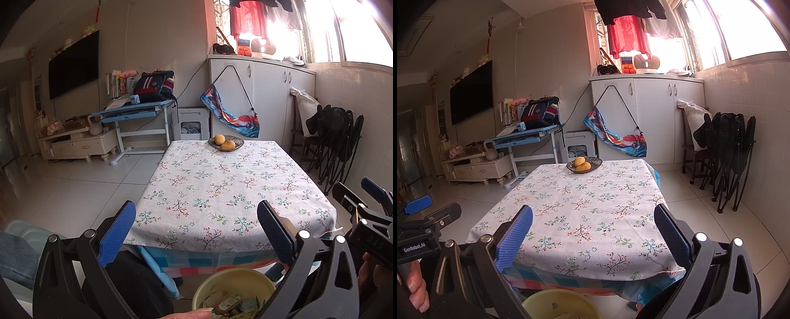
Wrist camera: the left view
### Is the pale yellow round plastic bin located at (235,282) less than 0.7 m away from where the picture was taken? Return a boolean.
True

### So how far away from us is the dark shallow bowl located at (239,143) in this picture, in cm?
Its depth is about 63.8 cm.

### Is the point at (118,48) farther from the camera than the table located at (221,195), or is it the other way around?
The point at (118,48) is the more distant one.

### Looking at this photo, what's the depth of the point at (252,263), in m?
Looks like 0.322 m.

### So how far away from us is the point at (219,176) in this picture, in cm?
Depth: 44.4 cm.

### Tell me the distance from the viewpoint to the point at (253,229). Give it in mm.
Around 258 mm.

